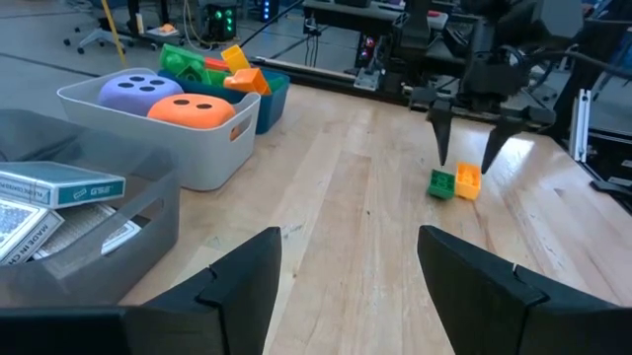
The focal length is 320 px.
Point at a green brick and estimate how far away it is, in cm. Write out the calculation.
Pixel: (441, 178)
Edges: (430, 182), (453, 187)
Apparent span = √((453 − 430)² + (187 − 182)²) = 24 px
True span ≈ 2.9 cm
Depth = focal length × true span / apparent span = 320 × 2.9 / 24 = 38.7 cm
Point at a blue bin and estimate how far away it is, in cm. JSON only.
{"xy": [273, 102], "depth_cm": 49.3}
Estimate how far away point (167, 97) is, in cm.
38.9
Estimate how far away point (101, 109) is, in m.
0.33
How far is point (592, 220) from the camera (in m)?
0.43
